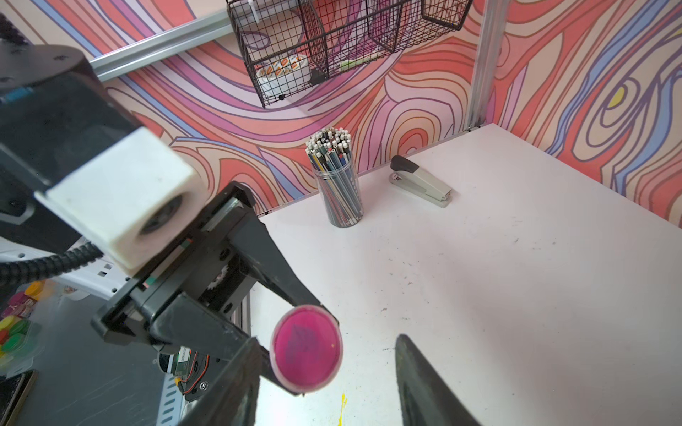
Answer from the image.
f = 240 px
Question: Give the lateral move that would center the gripper on the pencil cup.
Answer: 11 mm right

Question: For alignment with the lid near x=306, y=345, what lateral step should the arm take?
Answer: 11 mm left

Question: What distance along the pointing axis separates the jaws from the pencil cup?
Answer: 368 mm

